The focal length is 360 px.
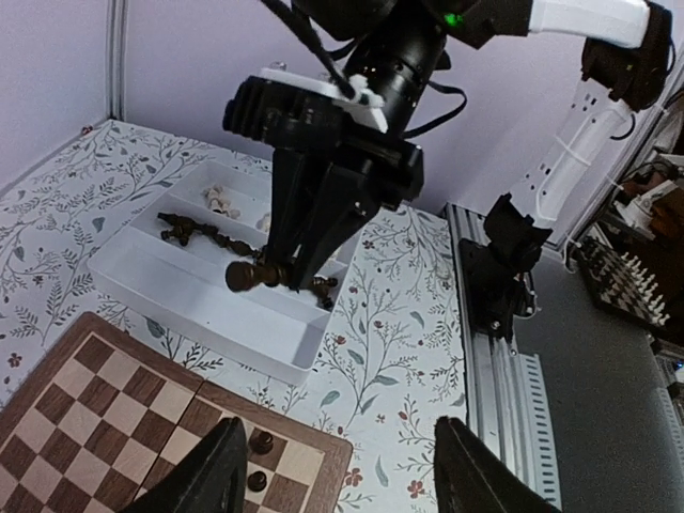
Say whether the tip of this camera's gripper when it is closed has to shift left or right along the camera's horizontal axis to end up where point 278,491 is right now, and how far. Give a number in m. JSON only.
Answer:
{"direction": "left", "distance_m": 0.047}

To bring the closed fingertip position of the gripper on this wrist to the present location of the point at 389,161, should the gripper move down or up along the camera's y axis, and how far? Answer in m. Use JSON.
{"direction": "up", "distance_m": 0.100}

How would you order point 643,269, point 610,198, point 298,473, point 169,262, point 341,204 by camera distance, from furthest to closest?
point 643,269 > point 610,198 > point 169,262 > point 298,473 > point 341,204

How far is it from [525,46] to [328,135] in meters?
0.560

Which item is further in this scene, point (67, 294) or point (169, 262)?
point (169, 262)

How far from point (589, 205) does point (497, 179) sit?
0.218 m

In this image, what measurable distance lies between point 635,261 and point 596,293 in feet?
1.044

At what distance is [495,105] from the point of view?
0.568 m

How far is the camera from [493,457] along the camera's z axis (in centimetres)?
6.8

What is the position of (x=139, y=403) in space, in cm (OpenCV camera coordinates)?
(-16.7, 12.7, 25.6)

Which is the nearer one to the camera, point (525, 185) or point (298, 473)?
point (298, 473)

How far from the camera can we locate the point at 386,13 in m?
0.181

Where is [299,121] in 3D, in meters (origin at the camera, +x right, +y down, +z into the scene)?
(-0.014, -0.045, 0.122)

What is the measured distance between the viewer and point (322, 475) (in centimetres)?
25.9

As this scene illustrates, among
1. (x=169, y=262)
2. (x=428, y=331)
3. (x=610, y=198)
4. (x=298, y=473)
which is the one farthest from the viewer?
(x=610, y=198)

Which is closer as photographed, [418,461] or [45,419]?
[45,419]

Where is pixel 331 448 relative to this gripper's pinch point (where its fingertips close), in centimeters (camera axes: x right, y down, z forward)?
(-0.6, 11.6, 18.6)

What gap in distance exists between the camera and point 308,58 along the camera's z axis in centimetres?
55.9

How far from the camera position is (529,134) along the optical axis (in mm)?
588

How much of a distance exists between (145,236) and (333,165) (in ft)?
0.981

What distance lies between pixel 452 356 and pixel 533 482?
0.186 metres

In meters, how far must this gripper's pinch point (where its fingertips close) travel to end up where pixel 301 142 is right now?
0.101

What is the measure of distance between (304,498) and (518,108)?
25.69 inches

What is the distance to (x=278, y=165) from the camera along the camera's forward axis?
0.205m

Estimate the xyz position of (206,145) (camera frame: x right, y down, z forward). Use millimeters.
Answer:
(-242, -193, 621)

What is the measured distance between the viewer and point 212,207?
1.579 ft

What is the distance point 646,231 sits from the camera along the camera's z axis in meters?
0.993
